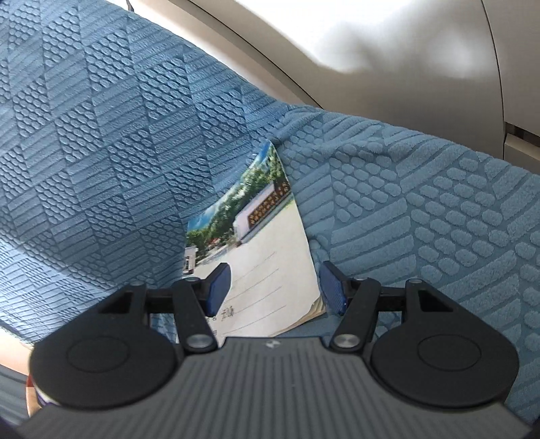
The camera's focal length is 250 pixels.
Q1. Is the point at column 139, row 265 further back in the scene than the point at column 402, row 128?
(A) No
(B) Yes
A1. B

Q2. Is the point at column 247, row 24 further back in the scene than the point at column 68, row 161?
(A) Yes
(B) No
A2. A

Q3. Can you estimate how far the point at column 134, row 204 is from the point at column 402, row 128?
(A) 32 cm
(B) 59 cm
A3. A

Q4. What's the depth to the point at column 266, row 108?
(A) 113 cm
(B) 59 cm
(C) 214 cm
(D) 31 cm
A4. D

